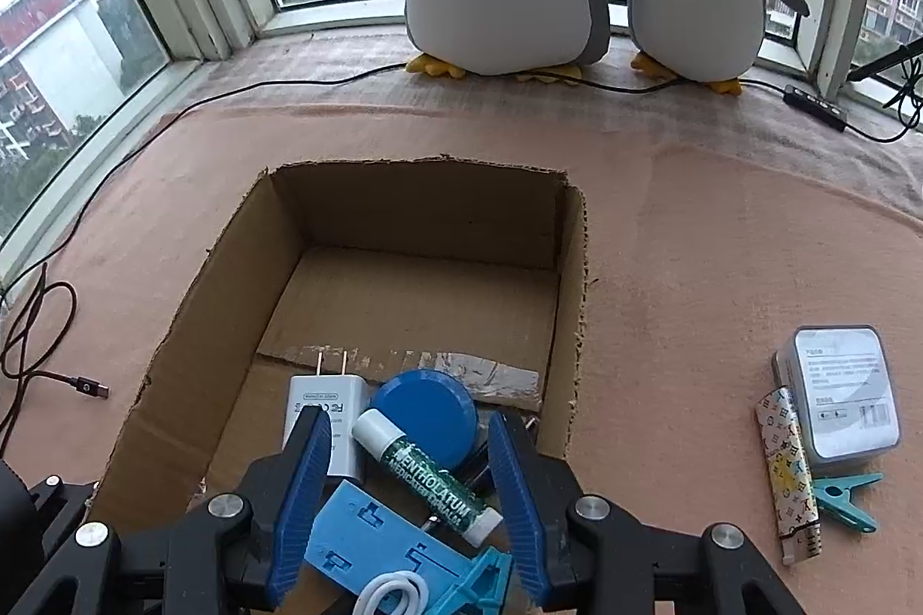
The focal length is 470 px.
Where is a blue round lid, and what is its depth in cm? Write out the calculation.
Position in the image: (428, 406)
Edges: (394, 377), (473, 444)
Span in pixels = sqrt((473 - 394)^2 + (444 - 377)^2) = 104 px
True span: about 4.5 cm
Depth = focal length * true span / span in pixels = 470 * 4.5 / 104 = 20.3 cm
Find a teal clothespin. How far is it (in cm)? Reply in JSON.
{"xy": [478, 596], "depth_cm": 14.1}
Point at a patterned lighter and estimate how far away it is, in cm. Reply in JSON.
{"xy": [775, 433], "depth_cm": 15.5}
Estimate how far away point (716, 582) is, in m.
0.051
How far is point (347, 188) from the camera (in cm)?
24.0
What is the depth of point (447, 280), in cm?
24.7
